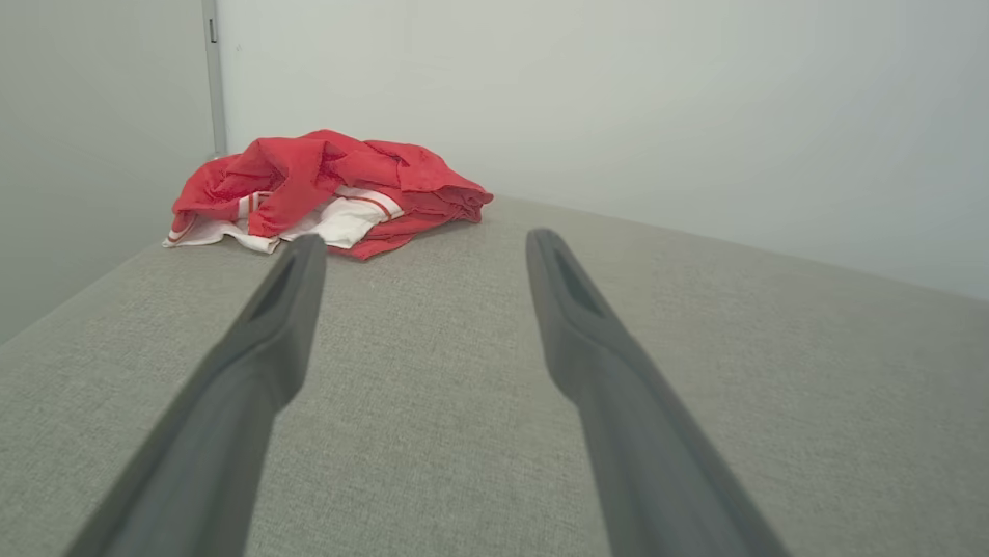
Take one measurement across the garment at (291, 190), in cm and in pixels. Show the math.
Physical size ≈ 27.2 cm
Opposite edges: (186, 183), (486, 205)
Apparent size = √((486 - 186)² + (205 - 183)²) = 301 px
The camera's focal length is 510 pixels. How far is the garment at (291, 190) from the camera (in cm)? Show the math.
Distance = focal length × physical size / apparent size = 510 × 27.2 / 301 = 46.1 cm
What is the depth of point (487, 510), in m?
0.23
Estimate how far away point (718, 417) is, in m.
0.29
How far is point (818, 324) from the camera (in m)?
0.38
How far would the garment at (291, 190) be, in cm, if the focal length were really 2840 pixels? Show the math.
Distance = focal length × physical size / apparent size = 2840 × 27.2 / 301 = 256.6 cm
